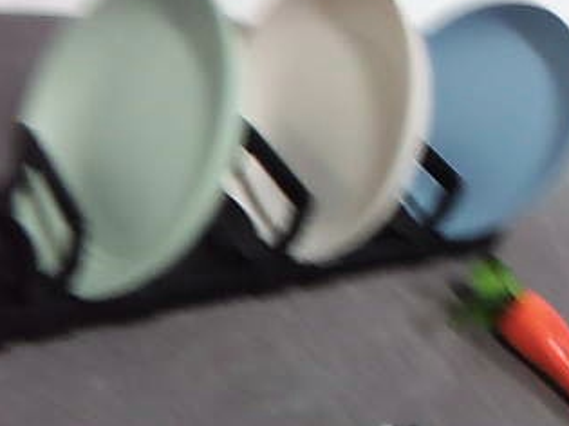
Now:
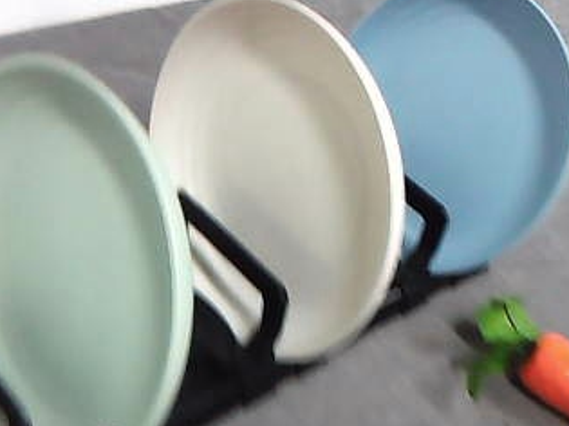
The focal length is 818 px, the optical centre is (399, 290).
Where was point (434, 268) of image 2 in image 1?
[441, 228]
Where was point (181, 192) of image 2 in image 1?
[242, 116]
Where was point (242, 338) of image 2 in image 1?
[266, 239]
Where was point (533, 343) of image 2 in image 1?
[514, 298]
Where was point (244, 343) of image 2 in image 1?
[267, 243]
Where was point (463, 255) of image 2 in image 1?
[468, 223]
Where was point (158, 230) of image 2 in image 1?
[217, 86]
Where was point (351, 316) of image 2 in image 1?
[358, 218]
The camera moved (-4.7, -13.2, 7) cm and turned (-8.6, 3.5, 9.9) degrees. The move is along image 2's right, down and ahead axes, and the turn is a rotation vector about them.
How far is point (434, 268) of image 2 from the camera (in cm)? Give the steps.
In image 1: (441, 228)
Lens distortion: small
With the camera's turn undone = (441, 228) rotated by (8.6, -3.5, -9.9) degrees = (369, 101)
Parallax in y = 101 − 268 = -167 px
Pixels from centre = 101 − 290 = -189 px
Depth = (focal length × move down − pixels from centre × move ahead) / parallax = (818 × (-13.2) − (-189) × 7) / (-167) = (-10797.6 − (-1323)) / (-167) = -9474.6 / (-167) = 56.7 cm
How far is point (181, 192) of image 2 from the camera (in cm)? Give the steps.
In image 1: (242, 116)
Lens distortion: small
With the camera's turn undone = (242, 116) rotated by (8.6, -3.5, -9.9) degrees = (141, 16)
Parallax in y = 16 − 192 = -176 px
Pixels from centre = 16 − 290 = -274 px
Depth = (focal length × move down − pixels from centre × move ahead) / parallax = (818 × (-13.2) − (-274) × 7) / (-176) = (-10797.6 − (-1918)) / (-176) = -8879.6 / (-176) = 50.5 cm
